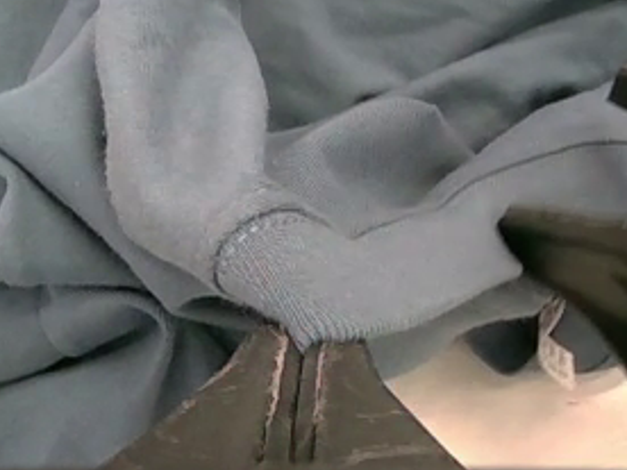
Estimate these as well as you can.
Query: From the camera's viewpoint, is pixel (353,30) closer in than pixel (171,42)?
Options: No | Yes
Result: No
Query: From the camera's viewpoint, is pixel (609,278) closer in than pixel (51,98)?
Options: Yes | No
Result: Yes
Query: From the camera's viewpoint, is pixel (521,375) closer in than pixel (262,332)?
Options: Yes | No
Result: No
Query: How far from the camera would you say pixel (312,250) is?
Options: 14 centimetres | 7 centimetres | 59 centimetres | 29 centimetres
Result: 14 centimetres
